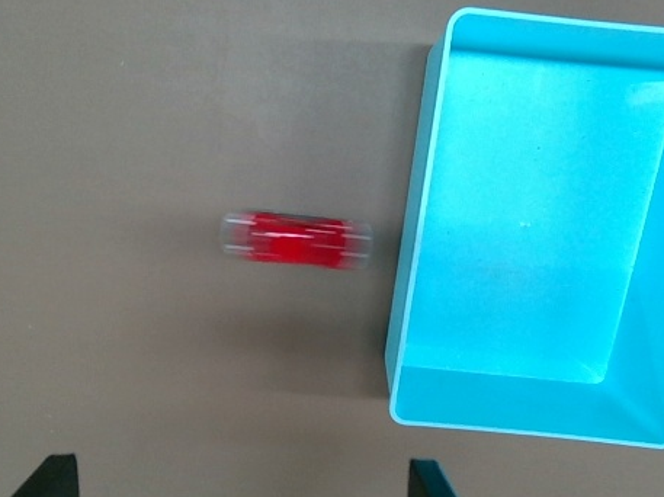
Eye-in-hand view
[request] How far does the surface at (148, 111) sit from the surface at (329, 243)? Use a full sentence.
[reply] From the surface at (329, 243) to the surface at (148, 111) it is 20.2 cm.
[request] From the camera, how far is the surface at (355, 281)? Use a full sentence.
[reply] The camera is separated from the surface at (355, 281) by 54.1 cm.
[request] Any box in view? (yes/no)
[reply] yes
